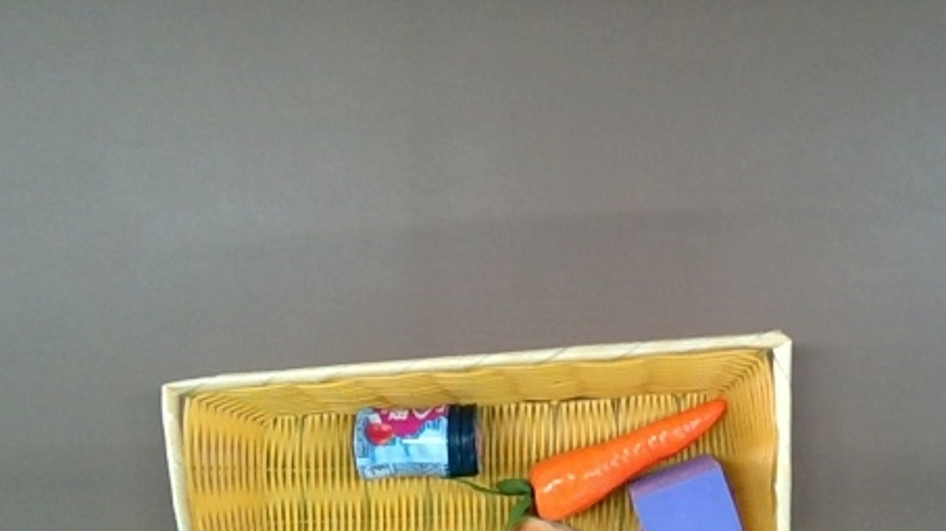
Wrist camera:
Starting from the middle of the photo, should the arm slide right or left to touch the purple block @ column 682, row 502? Answer: right
If this photo were printed on thin paper, held up to a light and viewed from the back, on which side would the purple block @ column 682, row 502 be: left or right? Answer: left
